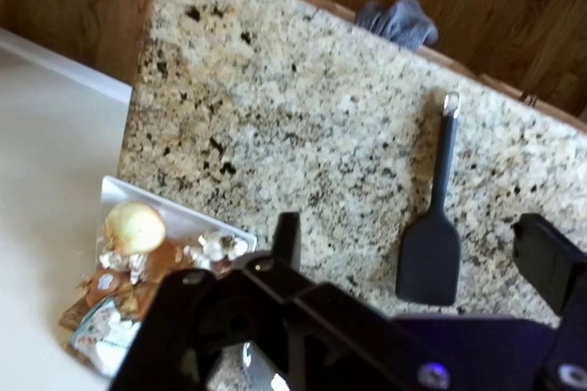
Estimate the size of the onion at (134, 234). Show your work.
Real span: about 8.3 cm
Endpoints: (132, 201), (136, 253)
Span in the image = sqrt((136 - 132)^2 + (253 - 201)^2) = 52 px
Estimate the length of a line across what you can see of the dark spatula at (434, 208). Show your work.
Real span: about 33.0 cm
Endpoints: (425, 304), (445, 95)
Span in the image = sqrt((445 - 425)^2 + (304 - 95)^2) = 210 px
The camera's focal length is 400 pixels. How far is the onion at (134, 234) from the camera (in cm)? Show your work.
Distance from the camera = focal length * real span / span in the image = 400 * 8.3 / 52 = 63.8 cm
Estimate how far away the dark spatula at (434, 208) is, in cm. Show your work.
Distance from the camera = focal length * real span / span in the image = 400 * 33.0 / 210 = 62.9 cm
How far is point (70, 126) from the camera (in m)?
1.230
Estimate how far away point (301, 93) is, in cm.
56.9
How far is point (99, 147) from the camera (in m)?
1.191
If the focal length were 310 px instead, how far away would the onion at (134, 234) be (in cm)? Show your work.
Distance from the camera = focal length * real span / span in the image = 310 * 8.3 / 52 = 49.5 cm
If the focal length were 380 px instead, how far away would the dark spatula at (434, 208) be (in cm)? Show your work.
Distance from the camera = focal length * real span / span in the image = 380 * 33.0 / 210 = 59.7 cm
